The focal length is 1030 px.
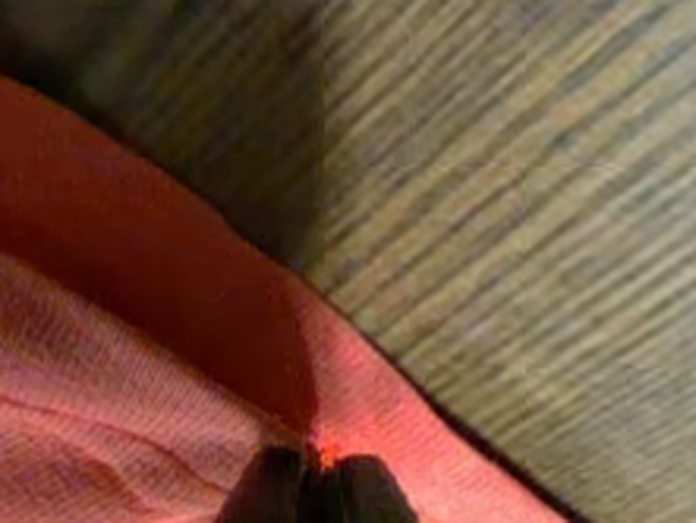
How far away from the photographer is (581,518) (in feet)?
0.34

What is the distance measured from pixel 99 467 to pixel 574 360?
0.05m

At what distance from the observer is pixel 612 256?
0.09 meters

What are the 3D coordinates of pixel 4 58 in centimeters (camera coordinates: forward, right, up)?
(8.7, -2.9, 1.7)

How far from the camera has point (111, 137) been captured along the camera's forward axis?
0.09m

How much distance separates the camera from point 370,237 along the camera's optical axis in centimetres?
9.1

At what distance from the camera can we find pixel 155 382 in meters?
0.10

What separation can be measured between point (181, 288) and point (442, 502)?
3.4cm

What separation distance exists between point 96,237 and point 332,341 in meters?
0.02

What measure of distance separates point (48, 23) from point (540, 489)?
0.06 meters

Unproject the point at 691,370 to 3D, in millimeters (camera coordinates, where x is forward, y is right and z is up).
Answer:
(92, 31, -10)

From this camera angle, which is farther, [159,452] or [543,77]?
[159,452]

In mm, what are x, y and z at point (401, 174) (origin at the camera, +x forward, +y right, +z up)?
(87, 4, 7)

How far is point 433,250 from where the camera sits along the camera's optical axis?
3.55 inches

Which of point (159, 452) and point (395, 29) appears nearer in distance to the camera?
point (395, 29)

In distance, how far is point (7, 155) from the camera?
9.2cm

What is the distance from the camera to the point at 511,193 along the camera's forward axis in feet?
0.28

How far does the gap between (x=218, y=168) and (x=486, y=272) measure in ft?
0.08

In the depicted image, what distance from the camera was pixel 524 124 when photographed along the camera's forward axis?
0.08m
